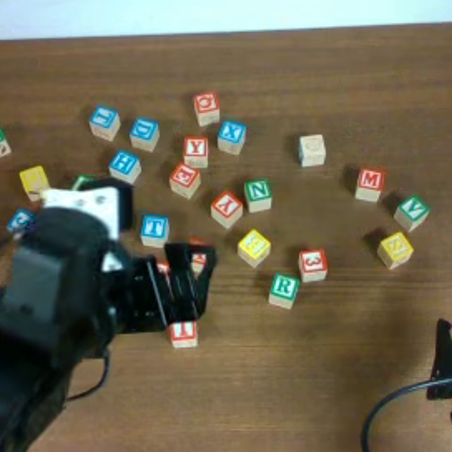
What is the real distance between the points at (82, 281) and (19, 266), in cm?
4.5
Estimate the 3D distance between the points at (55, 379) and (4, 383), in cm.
3.8
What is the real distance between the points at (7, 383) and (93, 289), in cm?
9.1
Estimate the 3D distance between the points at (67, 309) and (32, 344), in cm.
3.3
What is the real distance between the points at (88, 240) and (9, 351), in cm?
9.5
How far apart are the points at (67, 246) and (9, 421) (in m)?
0.12
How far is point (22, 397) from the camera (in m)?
0.47
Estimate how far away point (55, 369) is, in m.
0.51
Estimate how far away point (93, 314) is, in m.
0.57
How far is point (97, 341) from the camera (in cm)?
57.6
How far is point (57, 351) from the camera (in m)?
0.53
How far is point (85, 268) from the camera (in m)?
0.51
